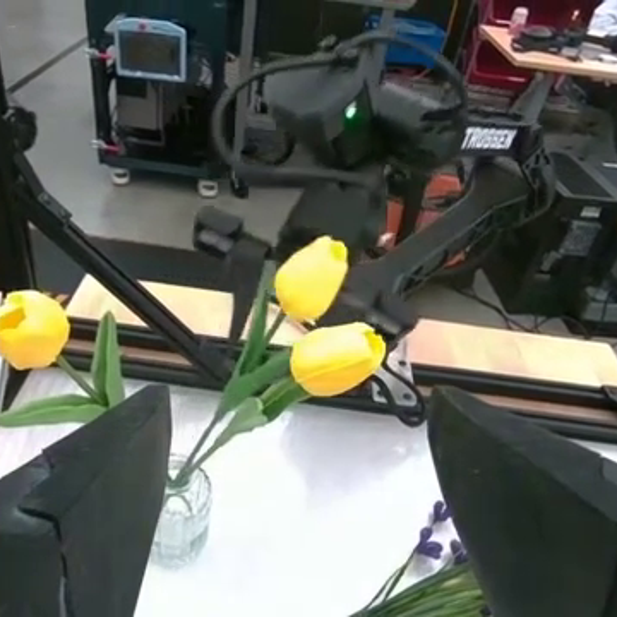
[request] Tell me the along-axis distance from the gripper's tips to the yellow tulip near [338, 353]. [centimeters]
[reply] About 15.4 centimeters along the axis.
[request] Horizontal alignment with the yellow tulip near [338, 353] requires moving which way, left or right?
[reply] Right, that's it.
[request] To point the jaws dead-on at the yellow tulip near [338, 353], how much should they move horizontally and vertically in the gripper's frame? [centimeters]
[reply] Move 3.2 centimeters right and 6.0 centimeters down.
